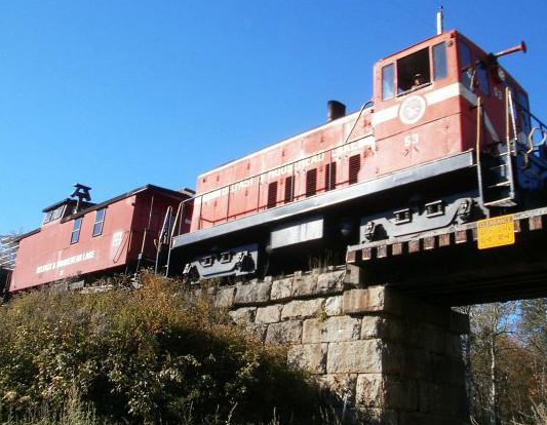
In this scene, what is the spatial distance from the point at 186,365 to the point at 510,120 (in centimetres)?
675

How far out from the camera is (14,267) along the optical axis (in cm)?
1998

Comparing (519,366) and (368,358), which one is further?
(519,366)

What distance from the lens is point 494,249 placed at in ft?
24.8

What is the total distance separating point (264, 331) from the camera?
9895 mm

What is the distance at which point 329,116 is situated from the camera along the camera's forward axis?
39.3ft

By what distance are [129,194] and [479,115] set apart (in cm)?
988

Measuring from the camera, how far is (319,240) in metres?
9.85

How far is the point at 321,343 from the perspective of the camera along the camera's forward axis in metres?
8.98

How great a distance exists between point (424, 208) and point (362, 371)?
2.57 meters

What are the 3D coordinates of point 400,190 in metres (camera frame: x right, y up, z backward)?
(1.98, 0.34, -8.64)

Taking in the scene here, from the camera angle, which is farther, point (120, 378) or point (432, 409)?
point (432, 409)

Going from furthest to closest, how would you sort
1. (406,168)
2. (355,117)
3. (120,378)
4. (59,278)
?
1. (59,278)
2. (355,117)
3. (406,168)
4. (120,378)

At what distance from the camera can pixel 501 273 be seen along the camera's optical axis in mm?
7741

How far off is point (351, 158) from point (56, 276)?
11.1 meters

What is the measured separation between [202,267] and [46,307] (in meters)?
3.49

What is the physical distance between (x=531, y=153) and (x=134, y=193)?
10083 mm

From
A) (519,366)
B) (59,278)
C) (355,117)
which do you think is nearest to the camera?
(355,117)

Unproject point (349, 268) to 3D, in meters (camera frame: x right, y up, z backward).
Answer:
(1.22, -0.89, -8.96)

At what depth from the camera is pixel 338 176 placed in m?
10.3

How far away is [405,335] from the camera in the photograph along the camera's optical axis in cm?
875

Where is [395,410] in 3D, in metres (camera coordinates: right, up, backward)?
(1.75, -2.82, -8.02)

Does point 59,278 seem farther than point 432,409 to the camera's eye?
Yes
